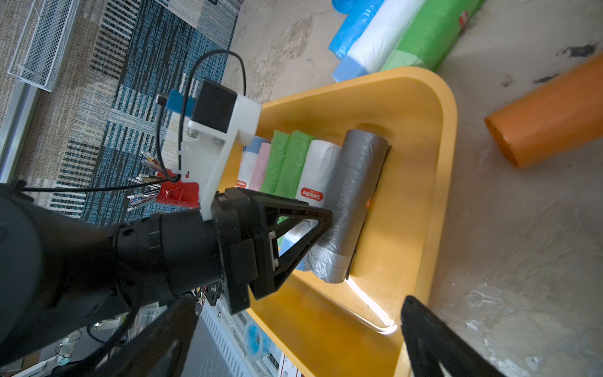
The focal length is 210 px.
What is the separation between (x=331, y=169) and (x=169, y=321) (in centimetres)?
20.1

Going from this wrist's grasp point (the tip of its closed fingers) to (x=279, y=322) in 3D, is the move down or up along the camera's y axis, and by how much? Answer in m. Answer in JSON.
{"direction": "down", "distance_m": 0.086}

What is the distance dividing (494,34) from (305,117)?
7.87 inches

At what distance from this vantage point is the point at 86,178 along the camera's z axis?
0.596 meters

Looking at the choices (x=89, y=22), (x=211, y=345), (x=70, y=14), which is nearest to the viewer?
(x=211, y=345)

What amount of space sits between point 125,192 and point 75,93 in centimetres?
27.2

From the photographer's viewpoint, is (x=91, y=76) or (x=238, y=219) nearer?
(x=238, y=219)

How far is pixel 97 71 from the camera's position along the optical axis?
0.574m

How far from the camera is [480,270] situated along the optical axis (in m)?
0.166

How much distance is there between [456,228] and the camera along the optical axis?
7.17 inches

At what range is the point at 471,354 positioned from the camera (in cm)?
6.3

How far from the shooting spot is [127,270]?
12.4 cm

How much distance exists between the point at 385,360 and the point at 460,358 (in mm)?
155

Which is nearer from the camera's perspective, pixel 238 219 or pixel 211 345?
pixel 238 219

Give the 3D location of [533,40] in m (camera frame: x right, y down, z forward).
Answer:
(0.191, -0.110, 0.170)

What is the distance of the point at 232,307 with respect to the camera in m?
0.133

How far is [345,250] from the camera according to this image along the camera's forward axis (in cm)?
21.6

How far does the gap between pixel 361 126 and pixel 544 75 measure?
147mm

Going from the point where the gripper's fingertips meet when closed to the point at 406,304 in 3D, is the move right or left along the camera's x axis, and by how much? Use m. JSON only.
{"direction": "right", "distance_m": 0.047}

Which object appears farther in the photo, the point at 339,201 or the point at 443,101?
the point at 339,201

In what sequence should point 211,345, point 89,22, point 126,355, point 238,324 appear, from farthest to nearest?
point 89,22 > point 211,345 > point 238,324 > point 126,355

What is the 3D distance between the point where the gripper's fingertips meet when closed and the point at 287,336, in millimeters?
143

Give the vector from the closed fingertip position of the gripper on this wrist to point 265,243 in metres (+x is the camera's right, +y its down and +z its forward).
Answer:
(-0.023, -0.015, 0.050)

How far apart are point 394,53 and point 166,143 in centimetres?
73.0

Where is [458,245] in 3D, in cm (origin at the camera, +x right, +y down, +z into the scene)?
(13.7, 4.6, 17.9)

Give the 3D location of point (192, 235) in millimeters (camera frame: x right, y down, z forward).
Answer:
(-71, 30, 143)

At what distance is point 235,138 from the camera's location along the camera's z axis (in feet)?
0.517
